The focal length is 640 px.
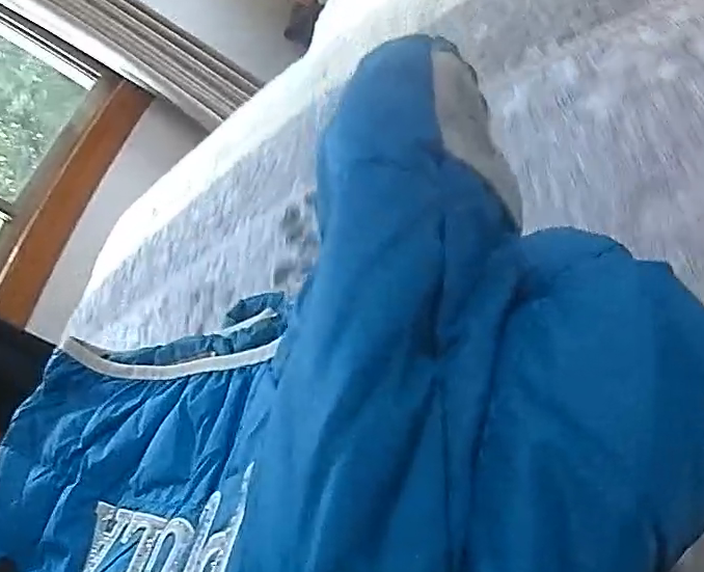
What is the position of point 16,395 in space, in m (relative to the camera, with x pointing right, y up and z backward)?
(-0.815, -0.225, -1.379)

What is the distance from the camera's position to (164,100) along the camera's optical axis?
2.27 metres

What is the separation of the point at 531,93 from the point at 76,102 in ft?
7.36

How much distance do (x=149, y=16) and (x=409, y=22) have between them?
1.94 metres

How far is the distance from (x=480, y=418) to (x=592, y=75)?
273 mm

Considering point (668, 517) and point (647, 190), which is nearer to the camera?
point (668, 517)

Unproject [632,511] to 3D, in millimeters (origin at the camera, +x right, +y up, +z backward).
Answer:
(41, -31, -83)

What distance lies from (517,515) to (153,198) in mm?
978

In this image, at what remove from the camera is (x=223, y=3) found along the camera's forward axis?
2620 mm

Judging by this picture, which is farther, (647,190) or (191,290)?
(191,290)

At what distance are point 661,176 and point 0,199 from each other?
207.6 cm

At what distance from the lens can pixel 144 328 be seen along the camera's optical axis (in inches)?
24.82

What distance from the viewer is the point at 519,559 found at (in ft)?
0.25

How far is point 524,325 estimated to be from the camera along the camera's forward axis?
0.10 m

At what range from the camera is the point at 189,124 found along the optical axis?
2310 millimetres

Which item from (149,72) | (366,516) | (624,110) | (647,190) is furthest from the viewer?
(149,72)

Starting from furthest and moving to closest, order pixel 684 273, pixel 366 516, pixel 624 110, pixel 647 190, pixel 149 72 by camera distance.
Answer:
pixel 149 72
pixel 624 110
pixel 647 190
pixel 684 273
pixel 366 516

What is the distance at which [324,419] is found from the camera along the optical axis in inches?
3.44

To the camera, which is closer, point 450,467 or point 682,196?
point 450,467

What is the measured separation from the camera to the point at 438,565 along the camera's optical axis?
74mm

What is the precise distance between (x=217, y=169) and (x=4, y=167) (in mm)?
1559

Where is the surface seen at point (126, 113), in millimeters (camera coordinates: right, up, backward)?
(-803, 655, -2165)

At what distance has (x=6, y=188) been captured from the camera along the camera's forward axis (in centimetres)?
190.2
